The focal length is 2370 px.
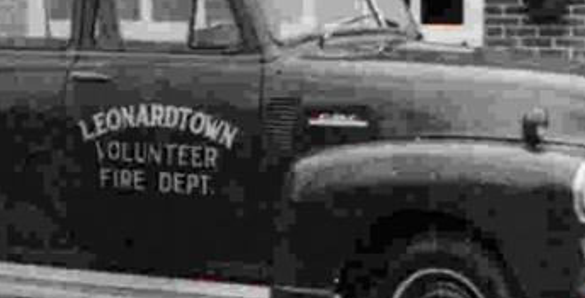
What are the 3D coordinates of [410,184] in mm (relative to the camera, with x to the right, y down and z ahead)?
(477, 144, 9629)

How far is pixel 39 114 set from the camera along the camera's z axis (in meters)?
10.7

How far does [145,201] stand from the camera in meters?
10.4

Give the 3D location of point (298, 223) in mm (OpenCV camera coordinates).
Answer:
(25, 313, 9958)

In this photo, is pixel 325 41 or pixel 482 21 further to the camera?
pixel 482 21

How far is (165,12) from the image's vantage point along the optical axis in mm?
10504

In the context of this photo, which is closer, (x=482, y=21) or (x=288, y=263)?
(x=288, y=263)

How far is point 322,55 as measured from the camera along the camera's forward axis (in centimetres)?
1017

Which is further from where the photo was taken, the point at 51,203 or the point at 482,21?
the point at 482,21

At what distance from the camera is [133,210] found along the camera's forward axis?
1045cm

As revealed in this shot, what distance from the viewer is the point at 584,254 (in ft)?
30.7

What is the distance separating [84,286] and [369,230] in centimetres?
147

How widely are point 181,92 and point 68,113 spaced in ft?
1.98

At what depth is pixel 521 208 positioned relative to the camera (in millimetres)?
9427

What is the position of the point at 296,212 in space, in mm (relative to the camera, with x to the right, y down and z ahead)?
(18, 263, 9957)

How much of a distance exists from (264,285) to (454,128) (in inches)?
43.8

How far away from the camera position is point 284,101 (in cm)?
1007

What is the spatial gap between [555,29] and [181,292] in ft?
20.6

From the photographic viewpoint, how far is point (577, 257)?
9.36m

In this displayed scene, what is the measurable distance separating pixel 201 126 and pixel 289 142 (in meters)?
0.43

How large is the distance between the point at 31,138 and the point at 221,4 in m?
1.10
